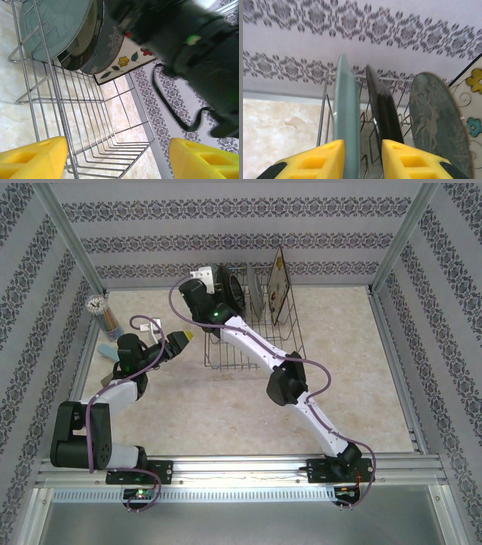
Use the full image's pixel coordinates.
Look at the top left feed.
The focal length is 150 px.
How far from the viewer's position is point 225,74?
108 millimetres

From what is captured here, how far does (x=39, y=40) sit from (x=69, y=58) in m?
0.081

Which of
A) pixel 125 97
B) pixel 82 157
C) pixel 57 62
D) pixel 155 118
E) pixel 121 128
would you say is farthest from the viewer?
pixel 155 118

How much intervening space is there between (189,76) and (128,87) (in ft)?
2.326

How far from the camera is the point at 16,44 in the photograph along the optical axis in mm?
288

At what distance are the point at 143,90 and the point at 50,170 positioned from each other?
0.832 m

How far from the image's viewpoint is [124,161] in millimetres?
473

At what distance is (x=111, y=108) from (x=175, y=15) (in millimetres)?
438

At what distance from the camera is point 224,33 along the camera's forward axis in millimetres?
116

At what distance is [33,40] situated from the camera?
0.928 feet

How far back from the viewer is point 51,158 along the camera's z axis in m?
0.074

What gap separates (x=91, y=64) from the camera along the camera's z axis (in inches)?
15.68

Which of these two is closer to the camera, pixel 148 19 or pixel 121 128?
pixel 148 19

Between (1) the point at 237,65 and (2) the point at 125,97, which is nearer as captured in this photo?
(1) the point at 237,65

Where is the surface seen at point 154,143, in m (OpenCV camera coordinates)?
(0.209, 0.294, 0.818)

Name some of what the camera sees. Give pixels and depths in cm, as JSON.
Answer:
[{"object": "rack", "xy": [112, 123], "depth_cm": 50.7}]

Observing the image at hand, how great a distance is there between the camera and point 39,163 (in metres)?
0.062

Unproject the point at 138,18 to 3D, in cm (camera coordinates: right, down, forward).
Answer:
(2.1, -7.1, 14.4)
